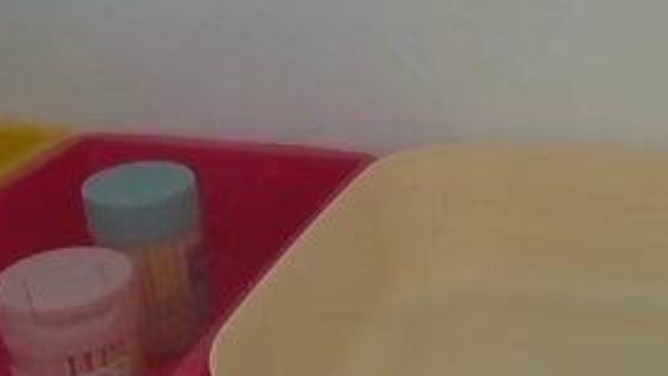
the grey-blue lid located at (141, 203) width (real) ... 4.8 cm
